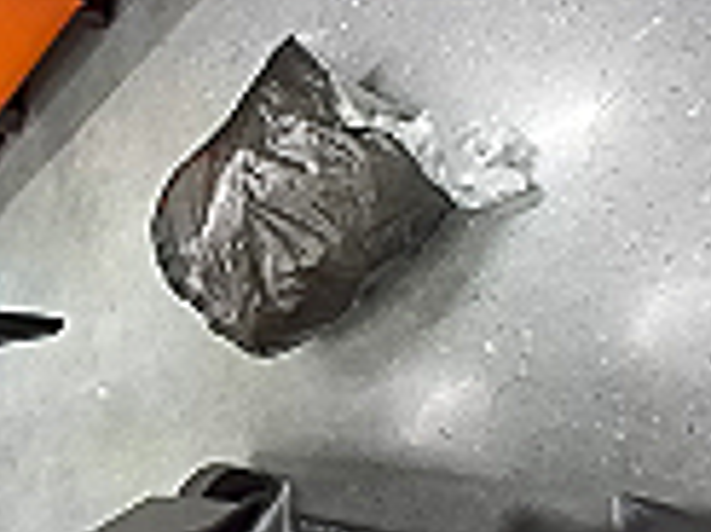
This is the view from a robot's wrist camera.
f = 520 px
Q1. Please determine how far apart the surface at [326, 407] and the surface at [696, 170] are. Use inches.
A1. The 3D distance between the surface at [326, 407] and the surface at [696, 170] comes to 20.5in.

Q2. what is distance of the surface at [702, 124] to the camera
Use inches.
A2. Relative to the camera, the surface at [702, 124] sits at a depth of 18.8in.

Q3. Quick one: the surface at [60, 228] nearer the lens than the surface at [696, 170]? True or false?
A3. false

Q4. Compare the surface at [395, 222] with the surface at [124, 228]: which one is closer to the camera?
A4. Of the surface at [395, 222] and the surface at [124, 228], the shallower in depth is the surface at [395, 222].

Q5. Find the distance between the surface at [326, 407] and the camera. Use inches.
A5. The estimated depth of the surface at [326, 407] from the camera is 28.4in.

Q6. Where along the depth axis is the surface at [430, 153], counting from the camera (inches)?
A6. In this image, the depth of the surface at [430, 153] is roughly 21.6in.

Q7. How far is the surface at [430, 153] located from the surface at [395, 222] (inches)?
A7. From the surface at [430, 153] to the surface at [395, 222] it is 3.3in.

